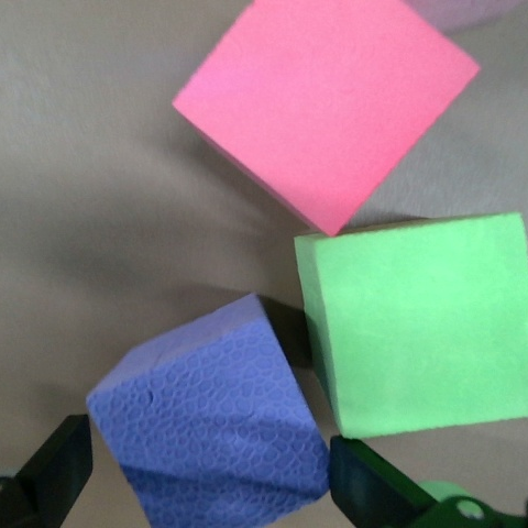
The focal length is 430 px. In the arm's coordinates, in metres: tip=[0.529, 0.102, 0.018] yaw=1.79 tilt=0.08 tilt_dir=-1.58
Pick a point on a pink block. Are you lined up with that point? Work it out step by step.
Pink block: at (316, 92)
Going straight down, the gripper lands at: (216, 420)
Error right in the picture ≈ 0.034 m
Error up in the picture ≈ 0.108 m
Picture right, in the arm's axes = (cos(yaw), sin(yaw)) = (cos(1.79), sin(1.79)) = (-0.217, 0.976)
Picture up, in the arm's axes = (-sin(yaw), cos(yaw)) = (-0.976, -0.217)
Move = error right × picture right + error up × picture up = 0.034 × (-0.217, 0.976) + 0.108 × (-0.976, -0.217) = (-0.113, 0.010) m
Target = tip + move = (0.529, 0.102) + (-0.113, 0.010) = (0.416, 0.112) m
Distance to move = √((-0.113)² + 0.010²) = 0.113 m
Lined up (within 0.02 m)? 0.113 ≥ 0.02, so no
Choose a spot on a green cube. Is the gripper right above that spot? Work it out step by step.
Green cube: at (421, 314)
Going straight down, the gripper lands at: (216, 420)
Error right in the picture ≈ 0.063 m
Error up in the picture ≈ 0.051 m
Picture right, in the arm's axes = (cos(yaw), sin(yaw)) = (cos(1.79), sin(1.79)) = (-0.217, 0.976)
Picture up, in the arm's axes = (-sin(yaw), cos(yaw)) = (-0.976, -0.217)
Move = error right × picture right + error up × picture up = 0.063 × (-0.217, 0.976) + 0.051 × (-0.976, -0.217) = (-0.063, 0.050) m
Target = tip + move = (0.529, 0.102) + (-0.063, 0.050) = (0.466, 0.152) m
Distance to move = √((-0.063)² + 0.050²) = 0.080 m
Lined up (within 0.02 m)? 0.080 ≥ 0.02, so no
